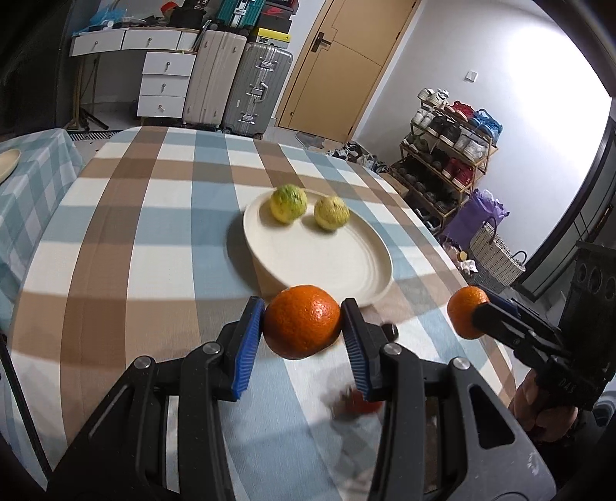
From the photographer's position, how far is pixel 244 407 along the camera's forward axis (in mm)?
160

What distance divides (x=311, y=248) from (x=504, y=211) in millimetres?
1658

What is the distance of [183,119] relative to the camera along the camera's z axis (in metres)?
1.47

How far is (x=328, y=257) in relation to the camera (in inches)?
13.28

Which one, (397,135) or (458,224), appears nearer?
(458,224)

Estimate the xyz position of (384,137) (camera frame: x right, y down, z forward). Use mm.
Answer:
(998, -1246, 2541)

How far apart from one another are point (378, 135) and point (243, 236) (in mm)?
2861

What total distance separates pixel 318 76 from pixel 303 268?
2615 mm

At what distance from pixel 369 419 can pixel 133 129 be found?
0.69 metres

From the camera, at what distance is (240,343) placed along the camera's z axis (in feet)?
0.26

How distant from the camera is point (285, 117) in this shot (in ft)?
7.95

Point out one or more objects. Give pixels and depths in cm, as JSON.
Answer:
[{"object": "shoe rack", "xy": [447, 151], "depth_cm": 165.5}, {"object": "table", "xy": [153, 230], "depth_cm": 25.3}, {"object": "cream plate", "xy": [327, 266], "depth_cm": 32.5}]

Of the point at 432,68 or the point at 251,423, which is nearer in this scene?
the point at 251,423

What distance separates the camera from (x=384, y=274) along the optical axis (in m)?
0.33

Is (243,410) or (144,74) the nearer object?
(243,410)

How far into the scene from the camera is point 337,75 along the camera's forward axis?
219.8cm

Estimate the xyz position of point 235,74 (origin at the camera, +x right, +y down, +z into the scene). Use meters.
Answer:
(-0.488, -1.231, 1.379)

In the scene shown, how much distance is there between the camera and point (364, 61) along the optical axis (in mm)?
2135
